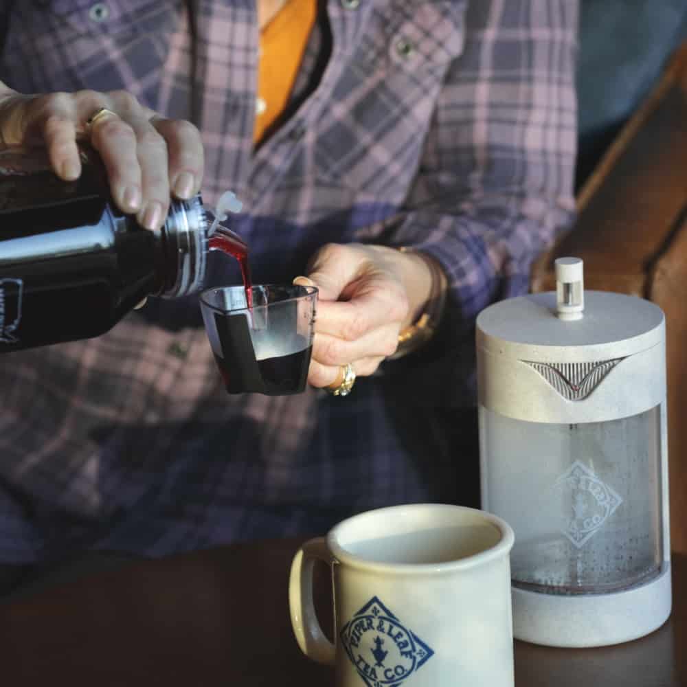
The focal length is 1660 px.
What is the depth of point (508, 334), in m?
0.864
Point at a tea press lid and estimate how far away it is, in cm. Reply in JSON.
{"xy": [571, 352], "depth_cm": 83.4}
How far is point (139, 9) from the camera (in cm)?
121.2
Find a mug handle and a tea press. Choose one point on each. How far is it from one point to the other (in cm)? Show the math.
Mug handle: at (305, 601), depth ≈ 83.7 cm
Tea press: at (578, 458), depth ≈ 87.3 cm
Offset in the image plane ≈ 15.9 cm
Depth offset = 87.3 - 83.7 = 3.6 cm
Straight-line distance = sqrt(offset in the image plane^2 + depth offset^2) = sqrt(15.9^2 + 3.6^2) = 16.3 cm
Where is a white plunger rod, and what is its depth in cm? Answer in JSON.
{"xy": [569, 288], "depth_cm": 87.5}
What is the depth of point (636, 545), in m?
0.891
